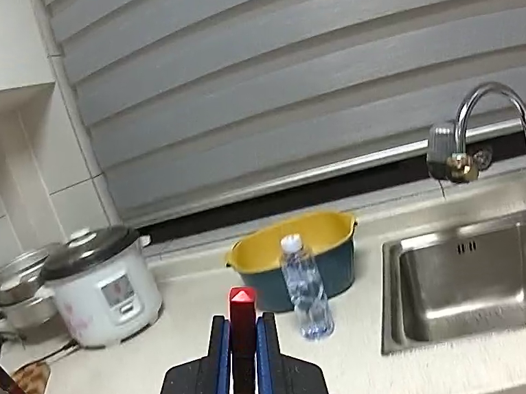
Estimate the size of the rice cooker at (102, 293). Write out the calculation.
Real span ≈ 26.3 cm
Opposite edges: (80, 231), (120, 341)
Span in the image = √((120 − 80)² + (341 − 231)²) = 117 px
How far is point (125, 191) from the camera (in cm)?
121.3
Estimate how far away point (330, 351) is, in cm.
64.2
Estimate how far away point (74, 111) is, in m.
1.157
